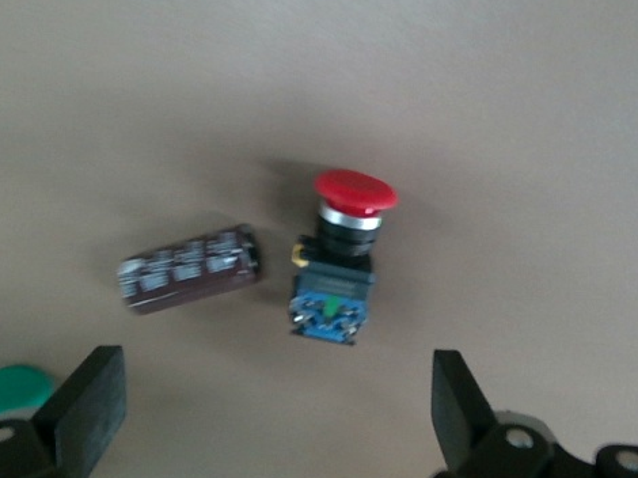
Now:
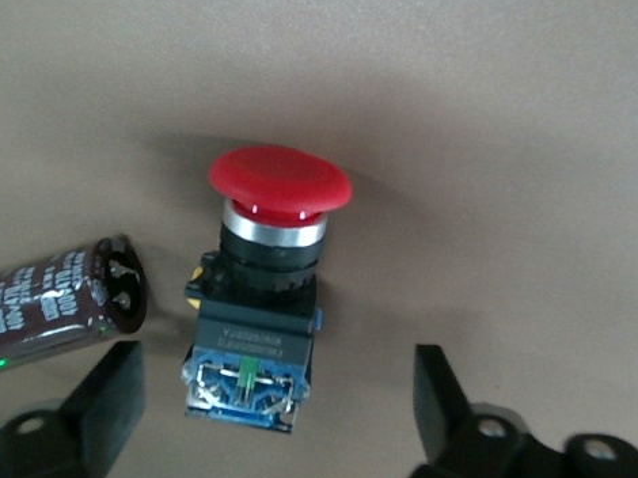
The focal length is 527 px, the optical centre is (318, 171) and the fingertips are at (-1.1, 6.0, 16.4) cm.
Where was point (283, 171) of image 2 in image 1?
[356, 184]
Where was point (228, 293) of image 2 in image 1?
[321, 256]
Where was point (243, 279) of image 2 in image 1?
[331, 247]
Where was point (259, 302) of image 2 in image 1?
[341, 262]
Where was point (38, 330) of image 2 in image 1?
[205, 279]
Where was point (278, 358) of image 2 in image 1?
[350, 297]
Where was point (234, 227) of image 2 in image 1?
[326, 216]
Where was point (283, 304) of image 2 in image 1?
[355, 264]
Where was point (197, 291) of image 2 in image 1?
[304, 255]
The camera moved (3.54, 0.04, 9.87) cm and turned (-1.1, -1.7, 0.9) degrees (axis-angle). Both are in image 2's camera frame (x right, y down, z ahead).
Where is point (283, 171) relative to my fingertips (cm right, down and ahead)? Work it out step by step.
In image 1: (356, 184)
Lens distortion: small
With the camera's turn undone = (356, 184) rotated by (1.1, 1.7, -0.9) degrees = (372, 173)
Parallax in x = 372 - 283 = 89 px
Pixels from centre = 372 - 318 = 54 px
Depth = (focal length * move right - pixels from centre * move ahead) / parallax = (527 * 3.54 - 54 * 9.87) / 89 = (1865.58 - 532.98) / 89 = 1332.6 / 89 = 15.0 cm
Right of the camera = (x - centre x) * depth / focal length = (283 - 318) * 15.0 / 527 = -1.0 cm
Down from the camera = (y - centre y) * depth / focal length = (171 - 171) * 15.0 / 527 = 0.0 cm
Offset = (right, down, depth) - fingertips = (-1.0, 0.0, 15.0) - (-1.1, 6.0, 16.4) = (0.1, -6.0, -1.4) cm
Is that point where the fingertips would close? no
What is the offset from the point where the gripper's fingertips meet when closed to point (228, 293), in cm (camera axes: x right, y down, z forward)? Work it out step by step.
In image 1: (321, 256)
Lens distortion: small
With the camera's turn undone = (321, 256) rotated by (1.1, 1.7, -0.9) degrees = (338, 246)
Parallax in x = 338 - 228 = 110 px
Pixels from centre = 338 - 318 = 20 px
Depth = (focal length * move right - pixels from centre * move ahead) / parallax = (527 * 3.54 - 20 * 9.87) / 110 = (1865.58 - 197.4) / 110 = 1668.18 / 110 = 15.2 cm
Right of the camera = (x - centre x) * depth / focal length = (228 - 318) * 15.2 / 527 = -2.6 cm
Down from the camera = (y - centre y) * depth / focal length = (293 - 171) * 15.2 / 527 = 3.5 cm
Offset = (right, down, depth) - fingertips = (-2.6, 3.5, 15.2) - (-1.1, 6.0, 16.4) = (-1.5, -2.5, -1.2) cm
Is that point where the fingertips would close? no
